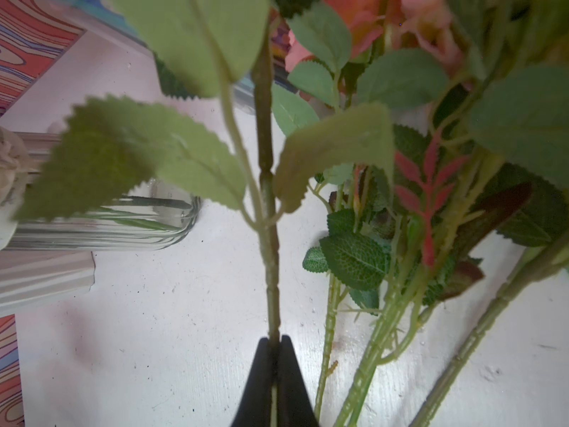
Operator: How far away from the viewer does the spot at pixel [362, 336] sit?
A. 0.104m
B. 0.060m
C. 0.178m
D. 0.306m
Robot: C
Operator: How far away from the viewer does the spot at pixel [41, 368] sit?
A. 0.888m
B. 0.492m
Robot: B
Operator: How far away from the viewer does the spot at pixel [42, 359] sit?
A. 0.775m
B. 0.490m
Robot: B
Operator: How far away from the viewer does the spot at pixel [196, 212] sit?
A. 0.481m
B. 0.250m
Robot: B
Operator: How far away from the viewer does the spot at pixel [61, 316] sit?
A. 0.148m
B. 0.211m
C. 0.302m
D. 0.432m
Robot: D
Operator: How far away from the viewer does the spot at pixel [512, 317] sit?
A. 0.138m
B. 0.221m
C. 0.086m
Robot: A
